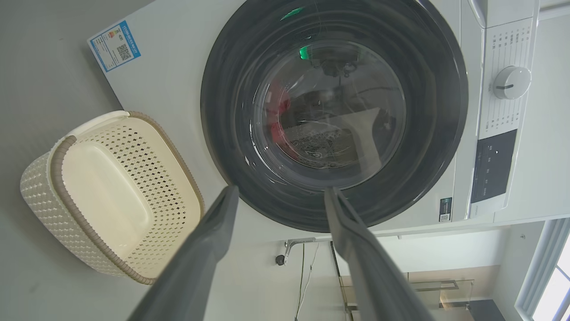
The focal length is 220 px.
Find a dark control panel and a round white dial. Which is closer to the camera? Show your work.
Dark control panel: pixel (492, 164), depth ≈ 41.7 cm
Round white dial: pixel (511, 82), depth ≈ 33.9 cm
Compare the depths: 33.9 < 41.7
Closer to the camera: round white dial
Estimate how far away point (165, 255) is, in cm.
43.0
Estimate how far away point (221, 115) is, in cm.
41.4
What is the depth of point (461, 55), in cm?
30.7
